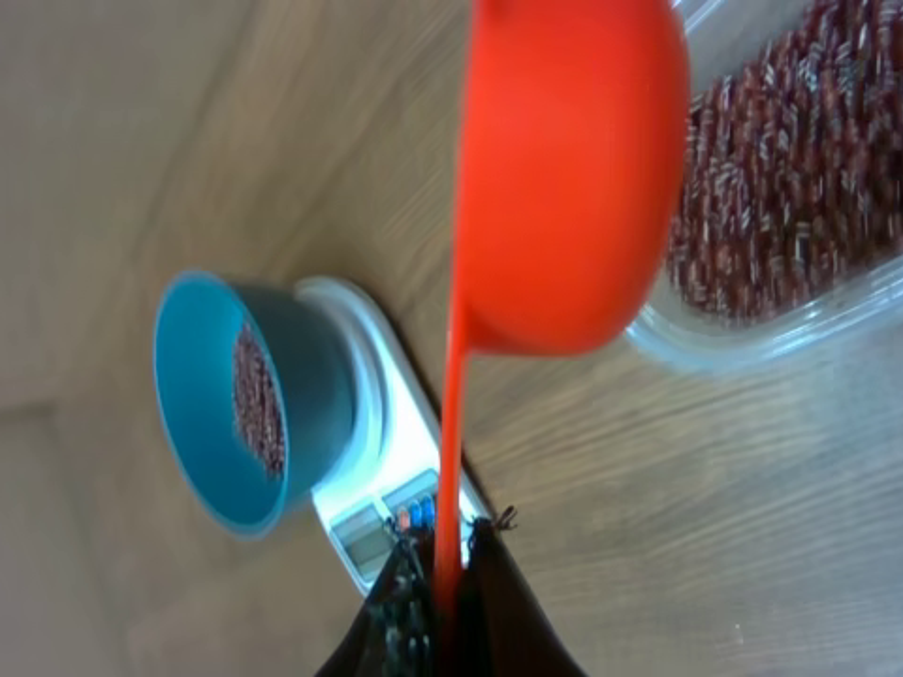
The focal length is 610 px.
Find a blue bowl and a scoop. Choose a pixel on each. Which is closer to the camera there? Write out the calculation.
Blue bowl: pixel (205, 309), depth ~ 41.7 cm
Scoop: pixel (578, 62), depth ~ 9.0 cm
Depths: 9.0 < 41.7
Closer to the camera: scoop
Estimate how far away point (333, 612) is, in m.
0.522
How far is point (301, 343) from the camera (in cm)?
35.4
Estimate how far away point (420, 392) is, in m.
0.391
